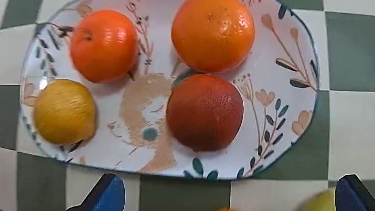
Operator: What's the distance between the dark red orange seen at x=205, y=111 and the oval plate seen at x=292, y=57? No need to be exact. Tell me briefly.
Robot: Looks like 88 millimeters.
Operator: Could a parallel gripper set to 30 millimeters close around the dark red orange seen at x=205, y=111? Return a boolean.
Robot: False
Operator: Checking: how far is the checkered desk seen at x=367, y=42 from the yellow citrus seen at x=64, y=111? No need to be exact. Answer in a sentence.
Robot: I get 262 millimeters.
